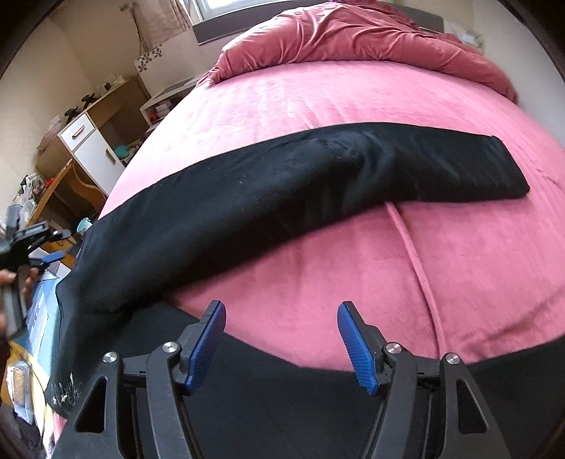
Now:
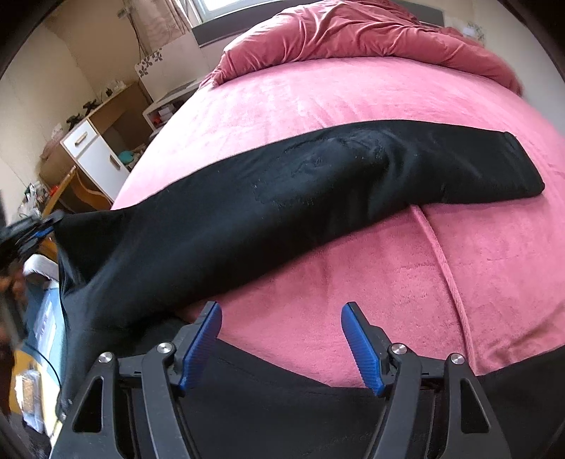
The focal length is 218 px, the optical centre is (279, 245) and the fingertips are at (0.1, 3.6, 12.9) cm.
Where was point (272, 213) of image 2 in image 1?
[251, 205]
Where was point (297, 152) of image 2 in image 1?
[281, 151]
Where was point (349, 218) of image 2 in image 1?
[323, 212]
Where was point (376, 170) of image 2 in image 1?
[351, 168]
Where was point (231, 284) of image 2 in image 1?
[214, 269]
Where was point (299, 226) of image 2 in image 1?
[276, 218]
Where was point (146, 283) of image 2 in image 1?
[137, 266]
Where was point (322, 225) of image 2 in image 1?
[299, 218]
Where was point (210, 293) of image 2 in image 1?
[196, 278]
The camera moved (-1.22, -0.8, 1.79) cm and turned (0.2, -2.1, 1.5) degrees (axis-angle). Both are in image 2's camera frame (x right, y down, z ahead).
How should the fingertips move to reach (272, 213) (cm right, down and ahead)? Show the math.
In image 1: (251, 205)
Lens distortion: small
Without the rotation = (251, 205) rotated by (-0.2, 2.1, -1.5) degrees = (258, 207)
Parallax in x = 258 - 272 = -14 px
Pixels from centre = 258 - 279 = -21 px
Depth = (focal length · move right - pixels from centre · move ahead) / parallax = (218 · (-1.22) - (-21) · 1.79) / (-14) = (-265.96 - (-37.59)) / (-14) = -228.37 / (-14) = 16.3 cm
Right of the camera = (x - centre x) · depth / focal length = (272 - 279) · 16.3 / 218 = -0.5 cm
Down from the camera = (y - centre y) · depth / focal length = (213 - 245) · 16.3 / 218 = -2.4 cm
Offset = (right, down, depth) - fingertips = (-0.5, -2.4, 16.3) - (0.1, 3.6, 12.9) = (-0.6, -6.0, 3.4) cm
Between the fingers? no
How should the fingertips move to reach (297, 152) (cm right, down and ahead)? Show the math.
In image 1: (281, 151)
Lens distortion: too large to triangulate
Estimated depth ≈ 22.3 cm
Right of the camera ≈ 1.9 cm
Down from the camera ≈ -10.2 cm
Offset = (right, down, depth) - fingertips = (1.9, -10.2, 22.3) - (0.1, 3.6, 12.9) = (1.8, -13.8, 9.4) cm
Between the fingers? no
